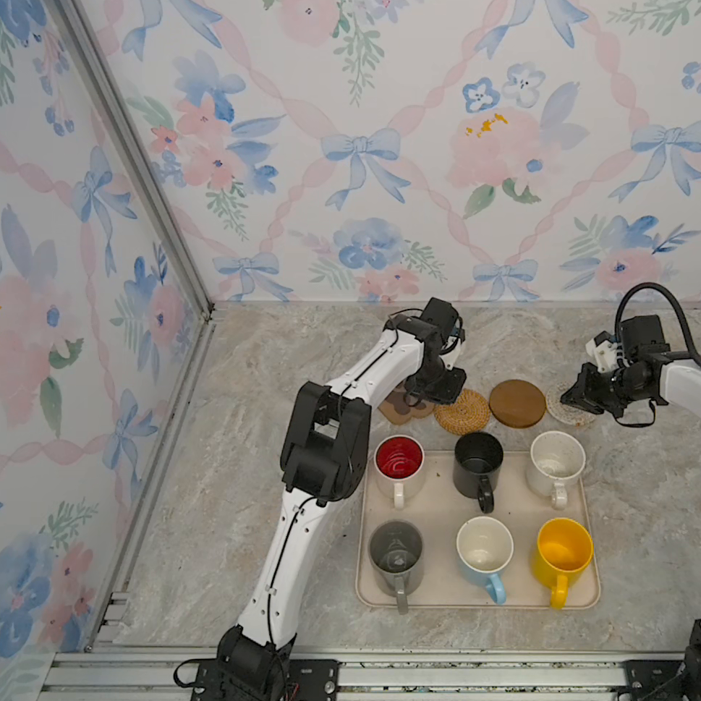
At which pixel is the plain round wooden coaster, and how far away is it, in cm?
(516, 404), 105.9 cm
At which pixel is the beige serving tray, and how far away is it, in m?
(438, 511), 0.924 m
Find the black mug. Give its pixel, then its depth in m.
(477, 461), 0.963 m
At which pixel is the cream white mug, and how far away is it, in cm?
(558, 461), 96.1 cm
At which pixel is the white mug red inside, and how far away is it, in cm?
(398, 461), 95.3 cm
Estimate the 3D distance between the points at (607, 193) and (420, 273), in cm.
41.6
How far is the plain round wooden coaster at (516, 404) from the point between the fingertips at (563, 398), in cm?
9.9
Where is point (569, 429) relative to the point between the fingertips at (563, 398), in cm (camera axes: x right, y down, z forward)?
1.9, 6.0, 2.7
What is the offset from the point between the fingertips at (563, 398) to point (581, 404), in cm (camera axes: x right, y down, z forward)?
1.2, 0.4, -7.9
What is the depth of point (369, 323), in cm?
120.2
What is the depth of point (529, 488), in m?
0.939
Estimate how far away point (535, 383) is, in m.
1.098
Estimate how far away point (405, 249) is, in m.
1.153
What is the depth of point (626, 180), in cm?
102.7
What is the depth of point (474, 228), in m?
1.111
